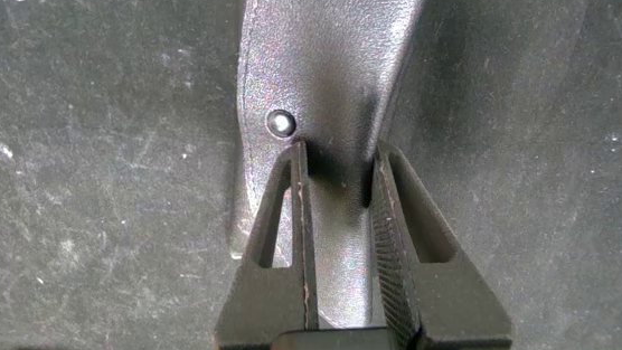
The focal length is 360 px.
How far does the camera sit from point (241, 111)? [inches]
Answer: The camera is 5.4in from point (241, 111).
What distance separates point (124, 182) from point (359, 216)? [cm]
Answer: Around 11.0cm.
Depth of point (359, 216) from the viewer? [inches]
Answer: Close to 5.5in.
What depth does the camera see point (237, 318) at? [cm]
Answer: It's 7.2cm away.
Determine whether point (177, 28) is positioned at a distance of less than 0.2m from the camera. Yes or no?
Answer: yes
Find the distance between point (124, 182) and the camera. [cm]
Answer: About 16.7cm from the camera.
